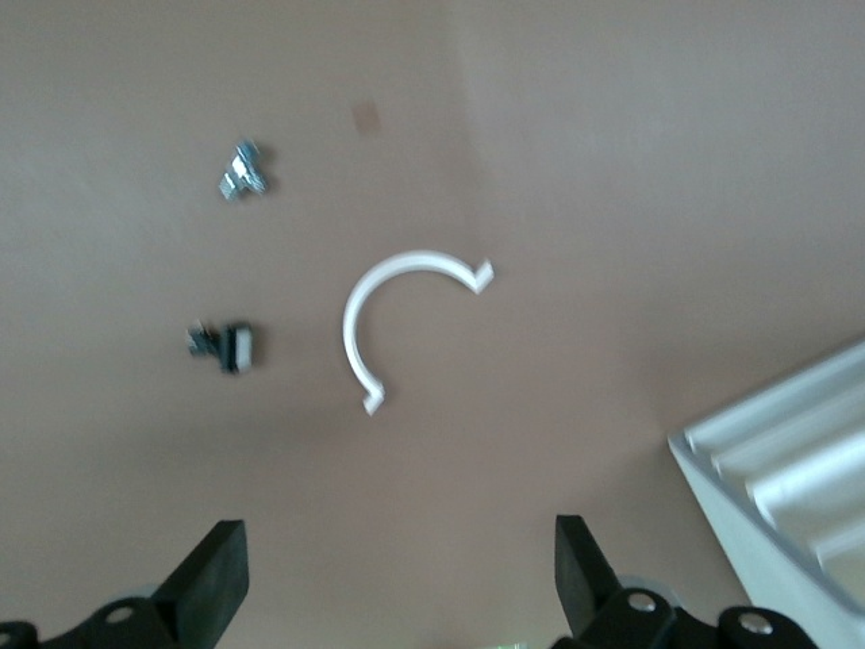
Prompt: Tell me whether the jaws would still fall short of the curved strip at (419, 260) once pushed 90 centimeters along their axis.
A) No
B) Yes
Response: A

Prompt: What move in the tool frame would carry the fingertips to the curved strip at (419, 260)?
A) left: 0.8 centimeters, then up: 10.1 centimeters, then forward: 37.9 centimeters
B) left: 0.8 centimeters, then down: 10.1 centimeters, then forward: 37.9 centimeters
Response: A

